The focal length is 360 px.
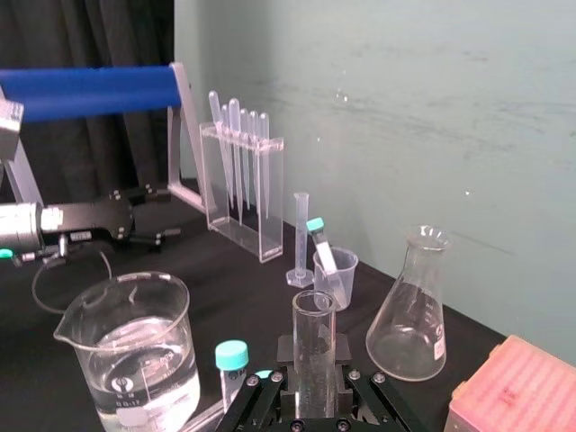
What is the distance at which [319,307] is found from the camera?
152 mm

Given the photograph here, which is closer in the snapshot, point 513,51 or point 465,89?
point 513,51

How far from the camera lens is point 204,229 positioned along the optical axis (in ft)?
2.14

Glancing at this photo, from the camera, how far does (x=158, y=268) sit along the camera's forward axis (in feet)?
1.77

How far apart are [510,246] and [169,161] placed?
2.290ft

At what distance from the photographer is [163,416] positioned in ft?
0.95

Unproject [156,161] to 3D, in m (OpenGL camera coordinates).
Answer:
(-0.365, 0.163, -0.954)

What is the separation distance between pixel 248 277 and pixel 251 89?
2.459 feet

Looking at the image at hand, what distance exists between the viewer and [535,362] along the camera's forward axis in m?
0.32

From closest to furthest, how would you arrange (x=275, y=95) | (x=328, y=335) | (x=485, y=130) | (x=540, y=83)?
(x=328, y=335)
(x=540, y=83)
(x=485, y=130)
(x=275, y=95)

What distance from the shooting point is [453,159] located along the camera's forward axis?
26.28 inches

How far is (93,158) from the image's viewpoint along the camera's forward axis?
1.07 m

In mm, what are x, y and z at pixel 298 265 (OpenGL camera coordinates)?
(10, -62, -505)

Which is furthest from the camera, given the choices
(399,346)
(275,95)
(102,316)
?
(275,95)

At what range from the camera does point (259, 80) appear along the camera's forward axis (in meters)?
1.04

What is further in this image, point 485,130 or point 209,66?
point 209,66

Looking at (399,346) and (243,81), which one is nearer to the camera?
(399,346)

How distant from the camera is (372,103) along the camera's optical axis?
0.77 metres

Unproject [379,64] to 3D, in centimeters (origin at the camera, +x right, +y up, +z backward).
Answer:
(18.1, 32.5, -72.8)

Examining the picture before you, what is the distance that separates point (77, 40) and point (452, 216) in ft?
3.33

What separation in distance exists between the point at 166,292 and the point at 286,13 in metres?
0.82

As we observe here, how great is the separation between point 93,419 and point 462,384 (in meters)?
0.33

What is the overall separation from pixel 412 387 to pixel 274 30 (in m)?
0.91
